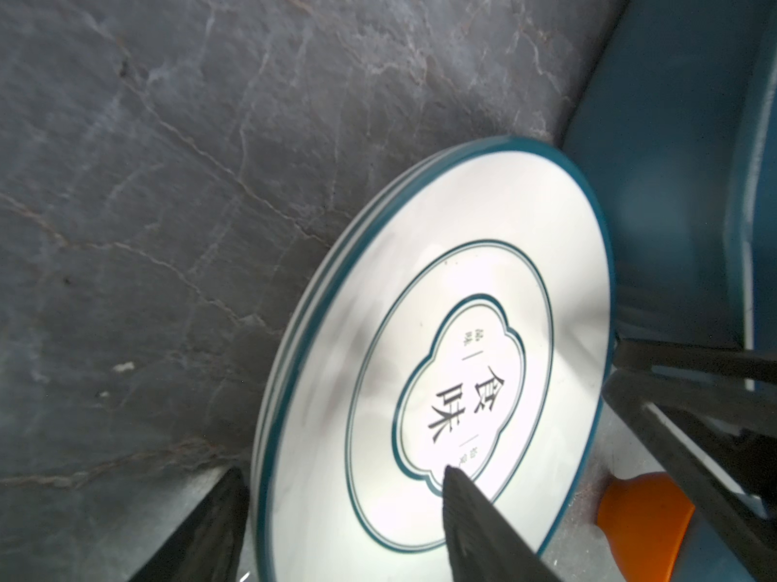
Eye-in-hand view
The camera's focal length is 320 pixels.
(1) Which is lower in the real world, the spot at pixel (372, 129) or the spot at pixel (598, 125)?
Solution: The spot at pixel (372, 129).
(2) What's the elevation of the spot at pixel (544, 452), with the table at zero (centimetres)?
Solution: 2.1 cm.
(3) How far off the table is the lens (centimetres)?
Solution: 9.9 cm.
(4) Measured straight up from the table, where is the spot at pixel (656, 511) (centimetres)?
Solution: 3.8 cm.
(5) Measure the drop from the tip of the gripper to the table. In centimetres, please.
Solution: 2.8 cm.
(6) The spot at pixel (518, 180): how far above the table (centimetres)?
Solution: 2.8 cm.
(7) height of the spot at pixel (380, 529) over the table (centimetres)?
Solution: 1.7 cm.
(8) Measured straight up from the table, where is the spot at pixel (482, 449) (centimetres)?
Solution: 1.5 cm.
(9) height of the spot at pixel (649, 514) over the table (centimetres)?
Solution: 3.5 cm.
